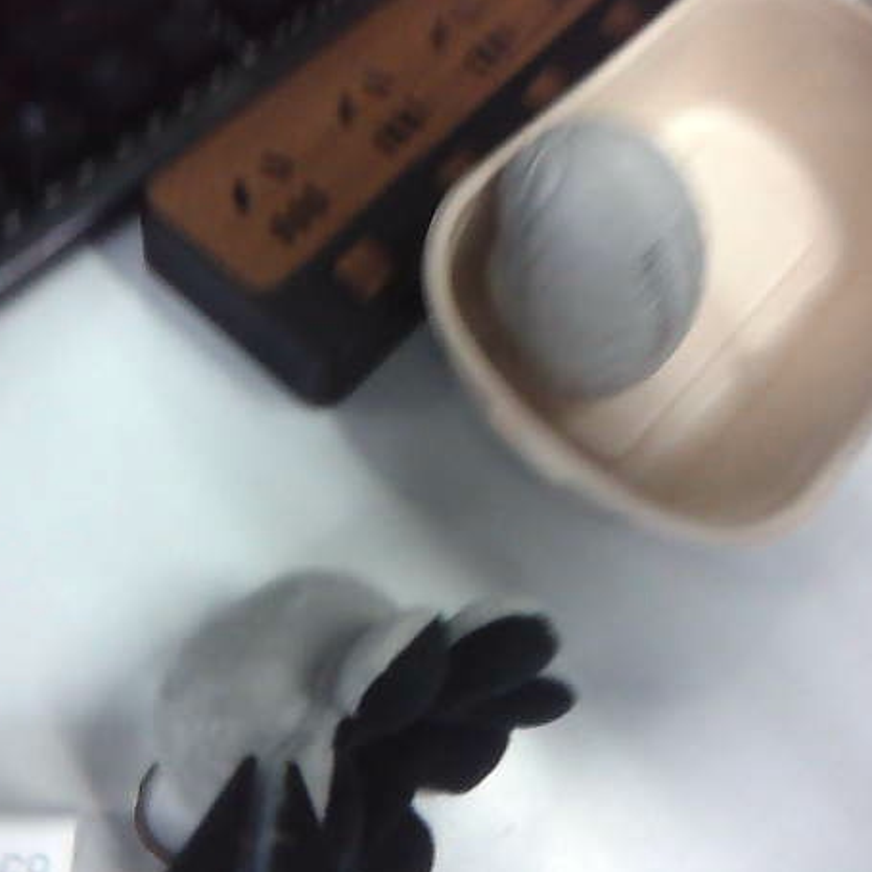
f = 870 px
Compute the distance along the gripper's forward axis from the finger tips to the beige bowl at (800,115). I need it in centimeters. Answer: Approximately 24.0 cm.
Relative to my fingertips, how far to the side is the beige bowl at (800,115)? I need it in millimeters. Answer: Right: 155 mm.
